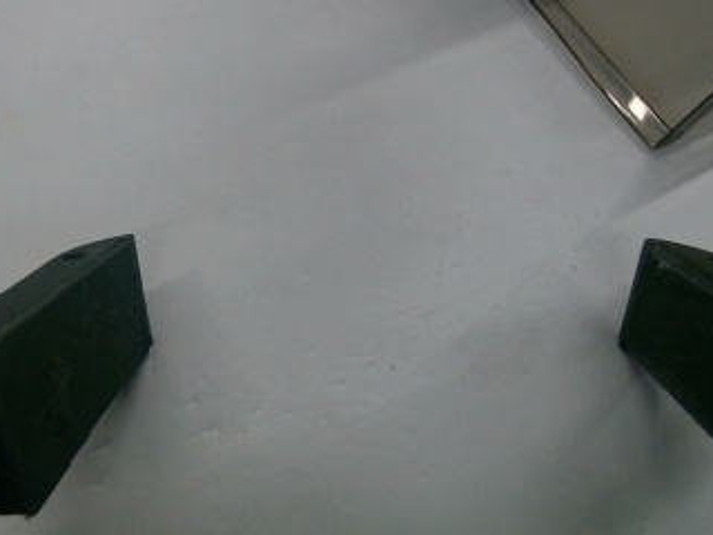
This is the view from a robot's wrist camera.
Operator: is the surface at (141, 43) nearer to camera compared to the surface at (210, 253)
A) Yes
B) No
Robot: B)
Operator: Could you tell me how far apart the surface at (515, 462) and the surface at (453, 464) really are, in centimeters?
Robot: 1.1 centimeters
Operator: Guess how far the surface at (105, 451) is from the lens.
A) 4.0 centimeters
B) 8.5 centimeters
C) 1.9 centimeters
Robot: B)
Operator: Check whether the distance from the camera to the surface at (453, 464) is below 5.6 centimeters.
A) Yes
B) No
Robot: B)
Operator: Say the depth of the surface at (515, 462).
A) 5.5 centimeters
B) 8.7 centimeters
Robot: B)
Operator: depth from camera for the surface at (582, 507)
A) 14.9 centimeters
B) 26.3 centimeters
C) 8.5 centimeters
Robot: C)
